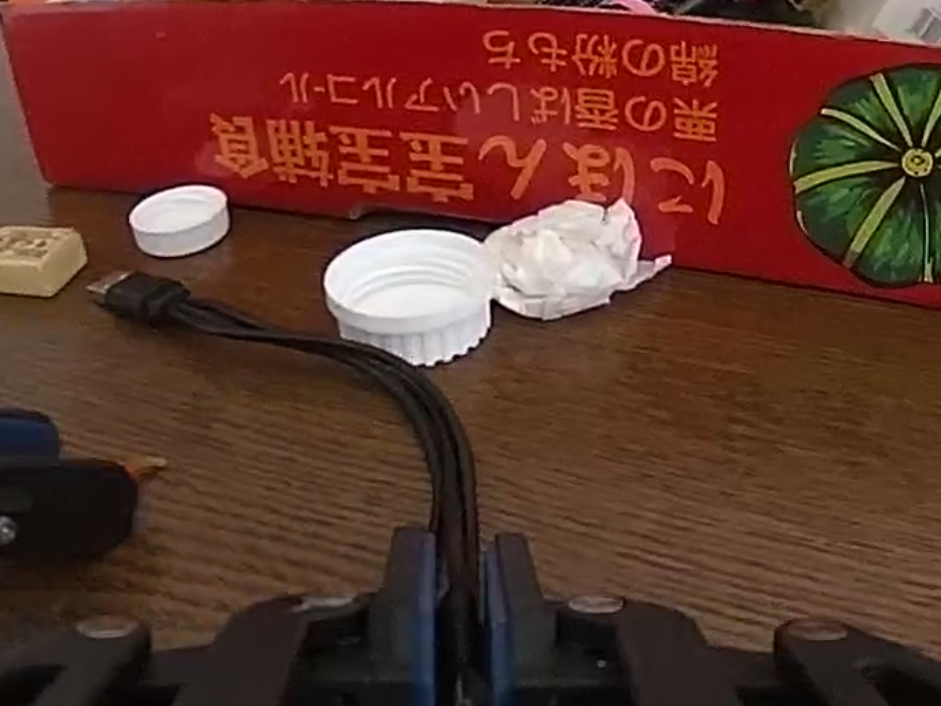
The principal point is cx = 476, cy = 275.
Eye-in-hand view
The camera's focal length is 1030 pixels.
Q1. How many cm is the tissue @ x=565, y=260 from the camera along each axis? The axes are x forward, y left, z up; give signed x, y, z.
A1. 24.7, -2.6, 1.3

